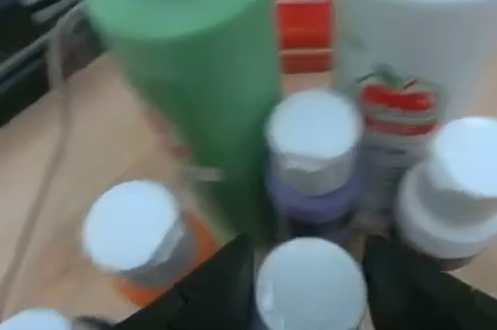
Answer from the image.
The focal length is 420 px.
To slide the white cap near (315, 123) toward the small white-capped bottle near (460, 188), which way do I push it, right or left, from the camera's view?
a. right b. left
a. right
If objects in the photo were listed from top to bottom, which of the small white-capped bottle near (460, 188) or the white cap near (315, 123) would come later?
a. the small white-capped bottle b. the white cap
a. the small white-capped bottle
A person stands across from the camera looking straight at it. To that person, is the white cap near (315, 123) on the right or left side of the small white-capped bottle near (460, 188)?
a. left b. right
b. right
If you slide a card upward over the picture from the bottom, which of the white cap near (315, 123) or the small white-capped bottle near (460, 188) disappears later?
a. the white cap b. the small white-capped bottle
a. the white cap
